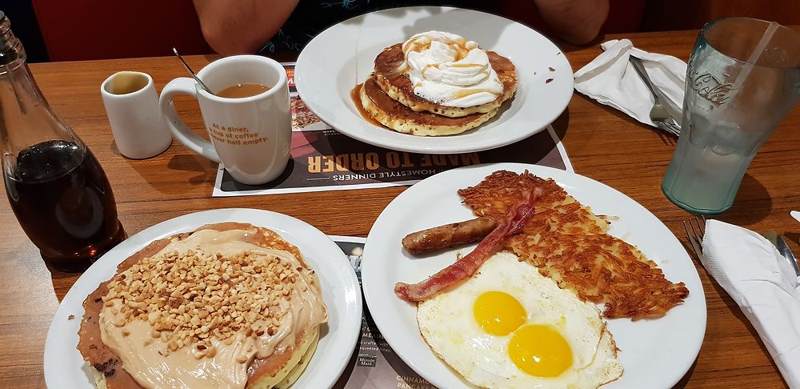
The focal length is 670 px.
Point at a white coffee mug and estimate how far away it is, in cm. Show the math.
Pixel: (238, 118)
Opposite edges: (198, 73), (283, 169)
Span in pixels = sqrt((283 - 198)**2 + (169 - 73)**2) = 128 px
Real span ~ 10.8 cm
Depth = focal length * real span / span in pixels = 670 * 10.8 / 128 = 56.5 cm
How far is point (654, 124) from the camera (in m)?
0.660
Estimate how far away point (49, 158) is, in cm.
48.0
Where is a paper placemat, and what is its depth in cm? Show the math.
Pixel: (372, 162)
Opposite edges: (218, 166), (564, 153)
Span in pixels = sqrt((564 - 218)**2 + (166 - 153)**2) = 346 px
Real span ~ 32.4 cm
Depth = focal length * real span / span in pixels = 670 * 32.4 / 346 = 62.7 cm
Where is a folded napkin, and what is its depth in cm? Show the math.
Pixel: (628, 82)
Opposite edges: (575, 74), (685, 83)
Span in pixels = sqrt((685 - 575)**2 + (83 - 74)**2) = 110 px
Real span ~ 11.7 cm
Depth = focal length * real span / span in pixels = 670 * 11.7 / 110 = 71.3 cm
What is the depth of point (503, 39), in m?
0.760
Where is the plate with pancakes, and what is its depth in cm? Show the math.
Pixel: (434, 79)
Opposite edges: (297, 74), (570, 84)
Span in pixels = sqrt((570 - 297)**2 + (84 - 74)**2) = 273 px
Real span ~ 27.5 cm
Depth = focal length * real span / span in pixels = 670 * 27.5 / 273 = 67.5 cm
